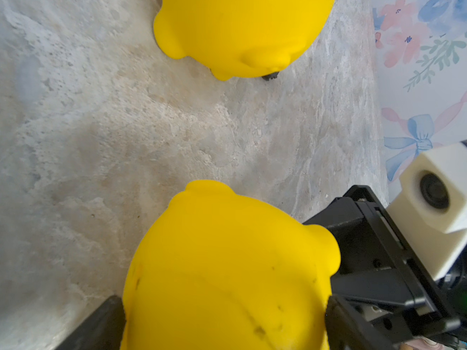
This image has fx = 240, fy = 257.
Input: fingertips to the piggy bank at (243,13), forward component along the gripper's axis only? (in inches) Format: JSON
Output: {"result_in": 2.7}
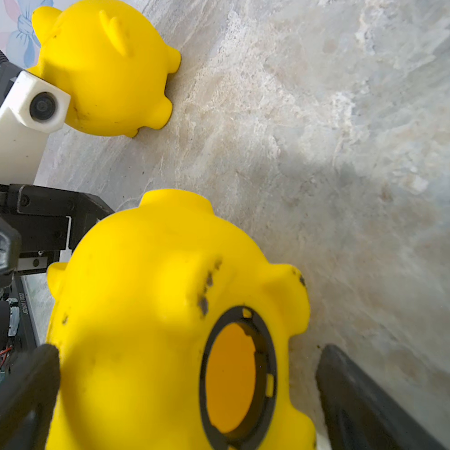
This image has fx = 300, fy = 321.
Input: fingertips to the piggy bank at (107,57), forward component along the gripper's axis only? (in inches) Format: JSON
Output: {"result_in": 6.9}
